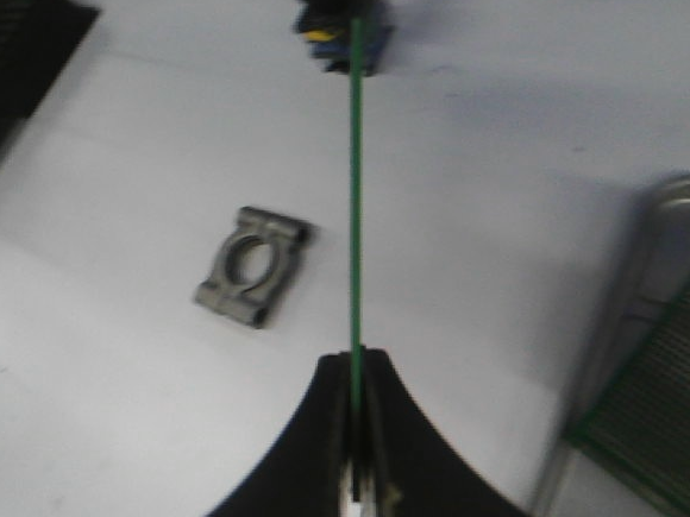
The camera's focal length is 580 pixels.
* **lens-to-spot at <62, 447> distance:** 11 in.
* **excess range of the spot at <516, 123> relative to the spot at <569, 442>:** 2 in.
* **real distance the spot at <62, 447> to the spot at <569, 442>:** 9 in.
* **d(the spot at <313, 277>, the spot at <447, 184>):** 3 in.
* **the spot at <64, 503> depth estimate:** 11 in.
